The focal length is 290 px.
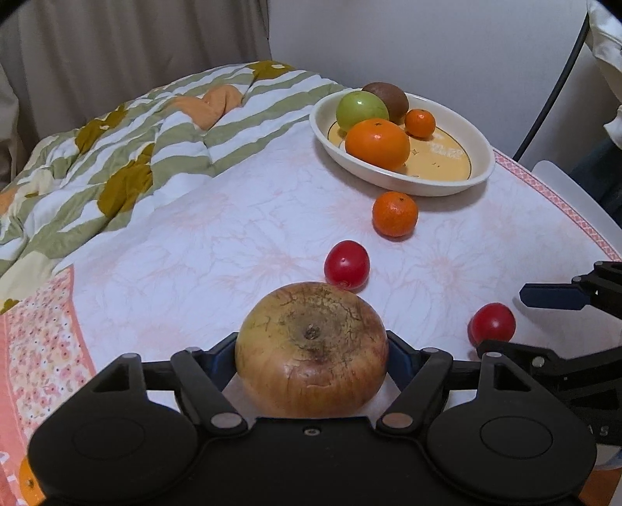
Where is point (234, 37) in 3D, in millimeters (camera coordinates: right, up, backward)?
(-363, 1110, -1003)

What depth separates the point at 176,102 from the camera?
656 millimetres

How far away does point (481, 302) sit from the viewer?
191mm

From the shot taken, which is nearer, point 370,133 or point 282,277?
point 282,277

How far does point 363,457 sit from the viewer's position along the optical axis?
5.0 cm

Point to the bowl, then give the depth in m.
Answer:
(404, 183), 0.216 m

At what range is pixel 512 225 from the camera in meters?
0.24

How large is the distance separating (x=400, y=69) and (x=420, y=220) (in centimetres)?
81.8

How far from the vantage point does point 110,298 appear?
0.19 m

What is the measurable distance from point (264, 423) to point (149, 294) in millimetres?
170

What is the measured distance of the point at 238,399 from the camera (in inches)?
6.02

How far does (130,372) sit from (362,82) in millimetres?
1106

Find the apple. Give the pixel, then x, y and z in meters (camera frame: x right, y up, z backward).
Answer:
[311, 350], at (0.000, -0.030, -0.108)

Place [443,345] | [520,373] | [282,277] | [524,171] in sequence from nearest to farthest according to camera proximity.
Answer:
[520,373] < [443,345] < [282,277] < [524,171]

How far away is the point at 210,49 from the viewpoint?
1002 mm

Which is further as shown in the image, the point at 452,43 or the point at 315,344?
the point at 452,43

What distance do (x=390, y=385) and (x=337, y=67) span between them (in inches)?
44.46

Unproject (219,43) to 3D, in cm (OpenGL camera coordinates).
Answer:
(-43.2, 107.5, -99.7)

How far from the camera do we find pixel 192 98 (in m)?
0.68
